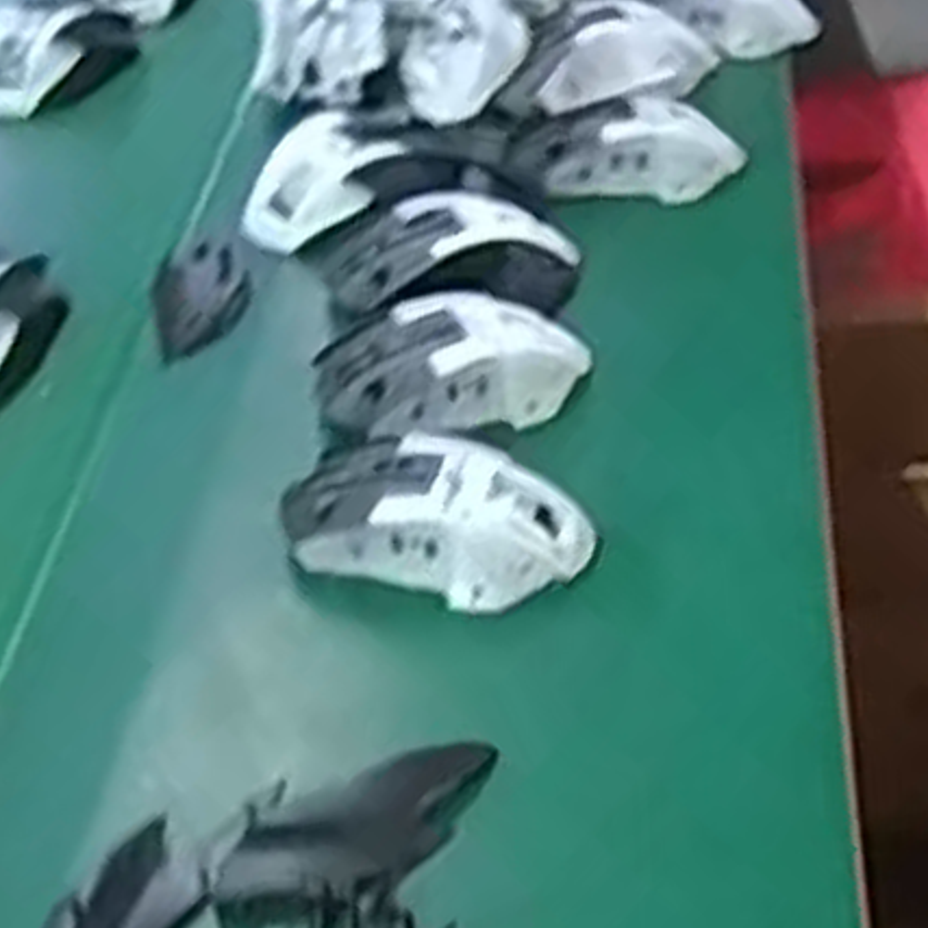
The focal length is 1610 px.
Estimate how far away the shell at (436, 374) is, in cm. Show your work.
Endpoints: (314, 369), (592, 360)
Real size ~ 11.8 cm
Apparent size = sqrt((592 - 314)**2 + (369 - 360)**2) = 278 px
Depth = focal length * real size / apparent size = 1610 * 11.8 / 278 = 68.3 cm
